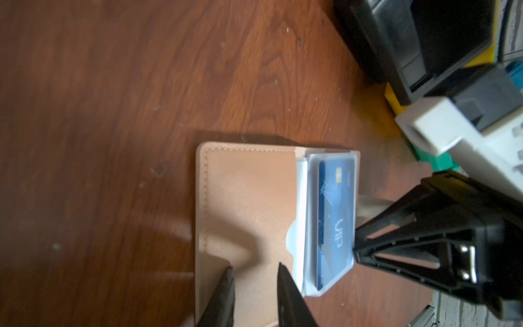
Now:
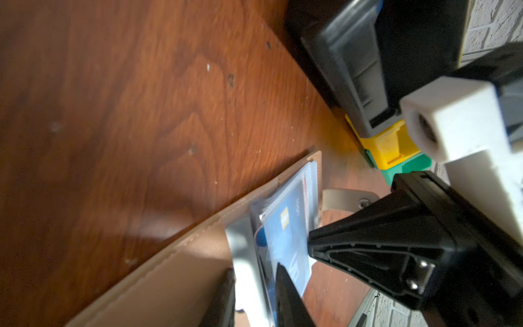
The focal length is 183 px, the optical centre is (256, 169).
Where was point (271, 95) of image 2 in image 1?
[324, 58]
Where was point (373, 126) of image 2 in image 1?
[412, 91]
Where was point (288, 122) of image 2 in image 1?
[336, 84]
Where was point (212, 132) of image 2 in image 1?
[288, 73]
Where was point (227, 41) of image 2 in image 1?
[298, 15]
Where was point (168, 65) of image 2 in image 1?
[268, 24]
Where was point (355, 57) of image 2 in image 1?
[392, 19]
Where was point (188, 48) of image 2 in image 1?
[278, 16]
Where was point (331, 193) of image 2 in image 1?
moved
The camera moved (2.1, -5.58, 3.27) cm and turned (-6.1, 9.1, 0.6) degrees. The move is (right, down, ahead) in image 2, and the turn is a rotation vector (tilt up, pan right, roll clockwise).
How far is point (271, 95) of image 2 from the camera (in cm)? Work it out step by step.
Same point in image 1: (324, 58)
Lens distortion: small, but non-square pixels can throw off triangulation
Depth ≈ 10.7 cm
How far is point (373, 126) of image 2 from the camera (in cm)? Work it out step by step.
Same point in image 1: (412, 91)
Lens distortion: small
Without the rotation = (412, 91) rotated by (6.1, -9.1, -0.6) degrees = (373, 76)
Shift in y = 76 - 126 = -50 px
Pixels from centre = 76 - 169 = -93 px
Depth = (focal length · move down - pixels from centre · move ahead) / shift = (183 · (-5.58) - (-93) · 3.27) / (-50) = (-1021.14 - (-304.11)) / (-50) = -717.03 / (-50) = 14.3 cm
